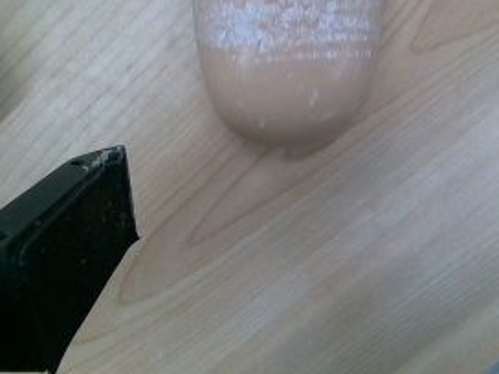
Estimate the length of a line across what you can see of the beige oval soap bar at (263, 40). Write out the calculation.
True size: about 5.4 cm
Edge pixels: (197, 40), (378, 40)
Size in pixels = 378 - 197 = 181 px
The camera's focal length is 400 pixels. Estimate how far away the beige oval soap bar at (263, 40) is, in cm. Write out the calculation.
Depth = focal length * true size / size in pixels = 400 * 5.4 / 181 = 11.9 cm
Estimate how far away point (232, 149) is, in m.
0.15
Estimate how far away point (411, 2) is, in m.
0.14
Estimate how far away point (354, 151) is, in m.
0.15
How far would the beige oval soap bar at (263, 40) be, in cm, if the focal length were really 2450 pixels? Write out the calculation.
Depth = focal length * true size / size in pixels = 2450 * 5.4 / 181 = 73.1 cm
